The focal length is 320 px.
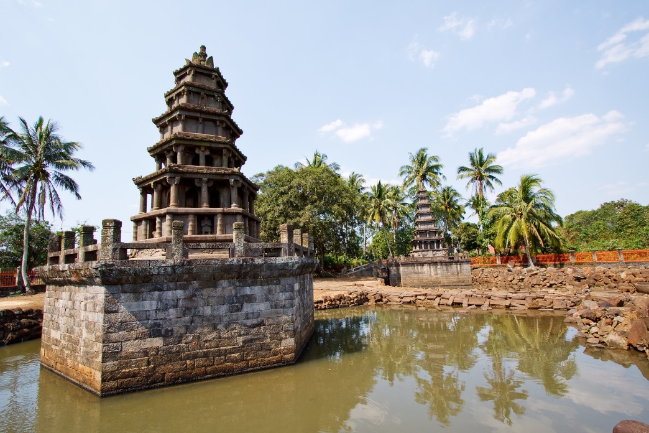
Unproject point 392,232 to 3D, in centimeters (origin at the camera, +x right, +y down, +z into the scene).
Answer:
(1026, 248, 4769)

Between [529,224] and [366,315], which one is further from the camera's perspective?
[529,224]

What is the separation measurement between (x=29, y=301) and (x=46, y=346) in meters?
11.6

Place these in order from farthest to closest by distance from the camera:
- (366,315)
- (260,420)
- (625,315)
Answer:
1. (366,315)
2. (625,315)
3. (260,420)

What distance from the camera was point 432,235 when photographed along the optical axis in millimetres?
34062

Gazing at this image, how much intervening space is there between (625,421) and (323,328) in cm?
1077

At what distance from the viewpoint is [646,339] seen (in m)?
9.56

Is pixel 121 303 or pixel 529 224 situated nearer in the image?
pixel 121 303

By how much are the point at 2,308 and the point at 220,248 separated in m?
14.5

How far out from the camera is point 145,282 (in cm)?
769

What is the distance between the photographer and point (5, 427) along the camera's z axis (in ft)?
20.8

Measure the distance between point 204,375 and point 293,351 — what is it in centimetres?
239

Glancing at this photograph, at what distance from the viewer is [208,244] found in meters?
8.66

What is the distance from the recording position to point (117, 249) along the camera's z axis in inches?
307

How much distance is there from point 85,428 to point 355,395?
18.5 feet

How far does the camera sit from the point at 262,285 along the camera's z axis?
8852mm

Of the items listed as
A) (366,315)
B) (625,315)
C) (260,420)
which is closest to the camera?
(260,420)

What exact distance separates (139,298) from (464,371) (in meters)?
8.99

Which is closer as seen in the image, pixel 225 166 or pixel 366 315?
pixel 225 166

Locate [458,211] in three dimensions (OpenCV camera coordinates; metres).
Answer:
(19.06, -0.75, 45.00)

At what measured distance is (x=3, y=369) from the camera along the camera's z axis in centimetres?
984

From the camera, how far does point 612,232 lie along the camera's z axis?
38.3 m

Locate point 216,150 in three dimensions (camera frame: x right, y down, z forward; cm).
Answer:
(-471, -289, 1380)
